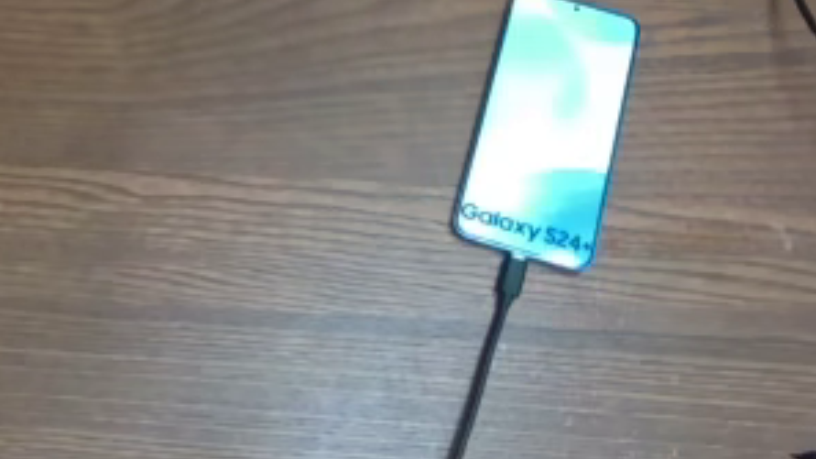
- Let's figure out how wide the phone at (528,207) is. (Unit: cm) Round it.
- Roughly 7 centimeters.
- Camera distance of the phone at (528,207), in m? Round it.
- Close to 0.47 meters.
